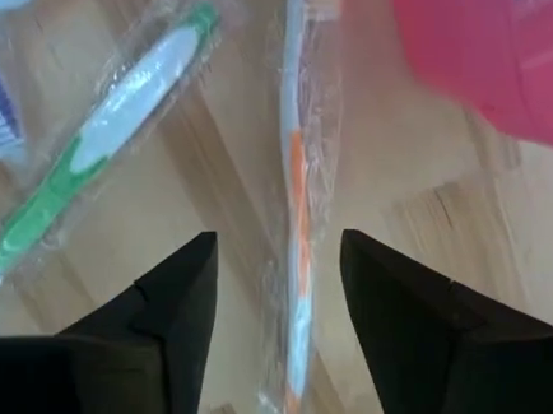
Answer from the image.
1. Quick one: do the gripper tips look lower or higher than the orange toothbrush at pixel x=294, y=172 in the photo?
The gripper tips are lower in the photo.
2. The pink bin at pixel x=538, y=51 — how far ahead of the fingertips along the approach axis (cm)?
Close to 5.3 cm.
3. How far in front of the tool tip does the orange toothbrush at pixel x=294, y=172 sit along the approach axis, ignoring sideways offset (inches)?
It's 1.9 in.
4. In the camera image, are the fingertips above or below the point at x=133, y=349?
In the camera image, the fingertips are above the point at x=133, y=349.
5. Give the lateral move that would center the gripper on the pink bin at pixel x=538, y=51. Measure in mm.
I'd say 89 mm to the right.
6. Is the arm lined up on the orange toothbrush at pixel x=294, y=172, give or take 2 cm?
yes
